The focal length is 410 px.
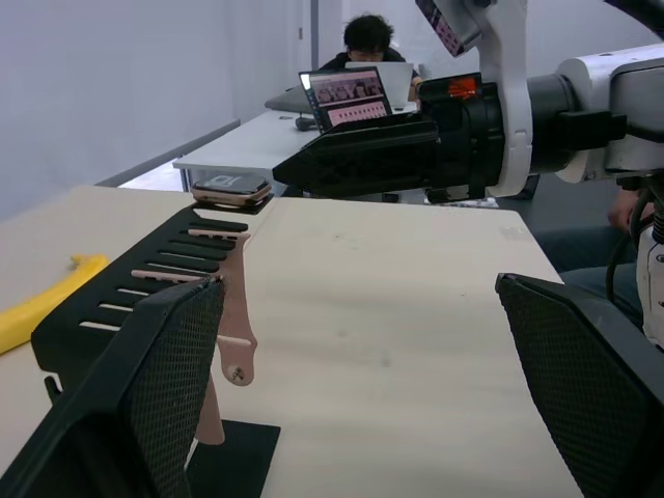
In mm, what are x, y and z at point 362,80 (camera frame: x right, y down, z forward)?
(76, -421, 1012)

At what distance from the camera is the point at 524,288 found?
88 mm

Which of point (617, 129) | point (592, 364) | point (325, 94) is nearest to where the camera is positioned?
point (592, 364)

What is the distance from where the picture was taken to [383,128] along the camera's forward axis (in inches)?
7.23

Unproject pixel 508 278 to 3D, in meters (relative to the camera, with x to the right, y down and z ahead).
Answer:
(0.041, 0.007, 0.095)

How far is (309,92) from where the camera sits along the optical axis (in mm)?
950

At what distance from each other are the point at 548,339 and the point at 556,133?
0.143 m

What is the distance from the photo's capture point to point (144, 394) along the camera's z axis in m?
0.061

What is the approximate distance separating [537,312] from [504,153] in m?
0.125

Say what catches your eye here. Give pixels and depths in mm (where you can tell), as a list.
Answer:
- laptop [349,99]: 988 mm
- person [365,43]

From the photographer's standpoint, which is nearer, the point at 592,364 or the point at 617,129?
the point at 592,364

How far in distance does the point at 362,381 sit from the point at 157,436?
290 mm

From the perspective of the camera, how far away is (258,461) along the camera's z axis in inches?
10.57

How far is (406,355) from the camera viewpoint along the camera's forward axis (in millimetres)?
366

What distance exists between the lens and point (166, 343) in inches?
2.74

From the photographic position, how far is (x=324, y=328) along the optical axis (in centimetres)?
40.1
